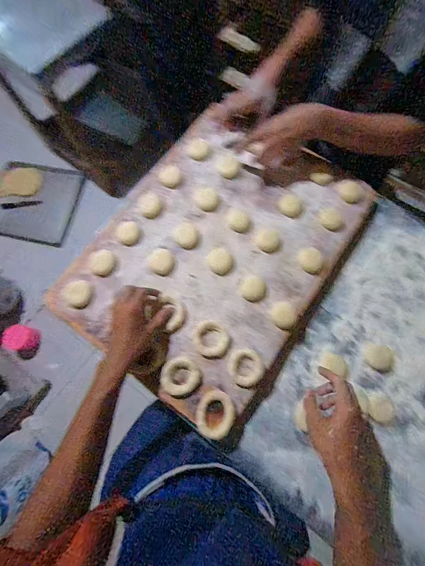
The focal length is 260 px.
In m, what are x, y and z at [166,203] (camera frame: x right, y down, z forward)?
(-0.095, -0.166, 0.545)

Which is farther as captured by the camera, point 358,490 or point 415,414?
point 415,414

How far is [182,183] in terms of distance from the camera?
0.563m

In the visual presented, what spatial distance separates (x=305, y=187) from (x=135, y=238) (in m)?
0.370

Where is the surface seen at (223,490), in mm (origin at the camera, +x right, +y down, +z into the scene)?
(16, 319, 399)

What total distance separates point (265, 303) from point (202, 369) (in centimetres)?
16.8

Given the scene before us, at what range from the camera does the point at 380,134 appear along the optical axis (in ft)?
1.695

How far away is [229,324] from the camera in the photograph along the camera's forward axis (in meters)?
0.482

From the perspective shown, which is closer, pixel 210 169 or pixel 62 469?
pixel 62 469

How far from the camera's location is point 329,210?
54.0cm

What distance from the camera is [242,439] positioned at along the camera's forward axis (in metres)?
0.460

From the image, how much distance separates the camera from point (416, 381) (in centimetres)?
48.8

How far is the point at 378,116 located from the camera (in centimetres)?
50.0

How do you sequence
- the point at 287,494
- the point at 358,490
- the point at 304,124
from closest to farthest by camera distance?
the point at 358,490
the point at 287,494
the point at 304,124

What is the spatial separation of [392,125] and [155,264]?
0.534 m

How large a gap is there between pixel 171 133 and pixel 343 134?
36.4cm

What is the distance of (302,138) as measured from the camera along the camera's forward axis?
53.3 centimetres

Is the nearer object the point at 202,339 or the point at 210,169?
the point at 202,339

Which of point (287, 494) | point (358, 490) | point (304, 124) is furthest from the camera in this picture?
point (304, 124)

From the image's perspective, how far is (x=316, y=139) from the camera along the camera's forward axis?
534 millimetres

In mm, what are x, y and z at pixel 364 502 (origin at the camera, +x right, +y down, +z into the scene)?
(188, 271, 321)

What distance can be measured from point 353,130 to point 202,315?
47.4 cm

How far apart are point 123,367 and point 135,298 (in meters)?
0.112
